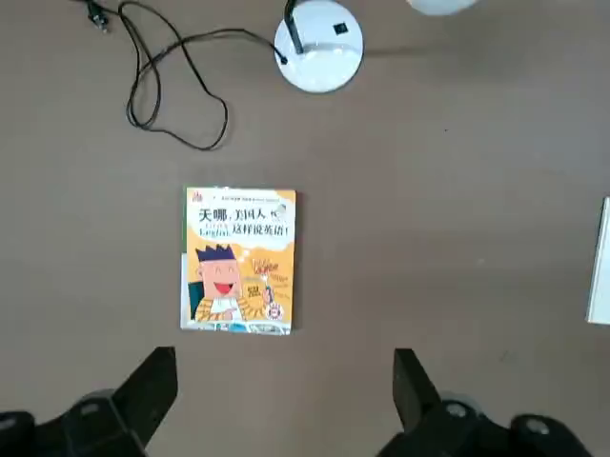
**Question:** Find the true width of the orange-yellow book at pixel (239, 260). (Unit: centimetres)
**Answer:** 18.6

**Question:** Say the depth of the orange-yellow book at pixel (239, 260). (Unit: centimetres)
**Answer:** 60.3

